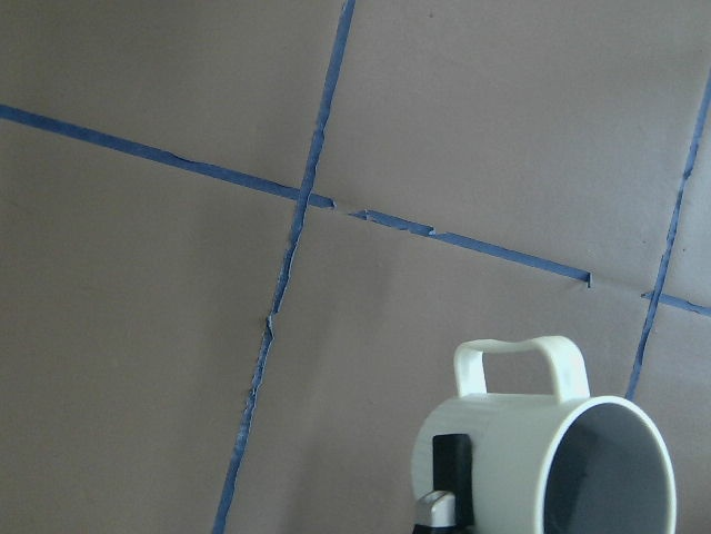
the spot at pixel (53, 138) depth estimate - 39.1 cm
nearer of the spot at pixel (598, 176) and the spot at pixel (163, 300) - the spot at pixel (163, 300)
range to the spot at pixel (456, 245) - 47.9 cm
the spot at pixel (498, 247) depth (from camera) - 48.9 cm
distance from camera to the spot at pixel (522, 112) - 48.2 cm
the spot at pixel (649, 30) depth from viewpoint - 50.5 cm
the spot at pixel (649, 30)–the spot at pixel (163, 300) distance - 52.2 cm
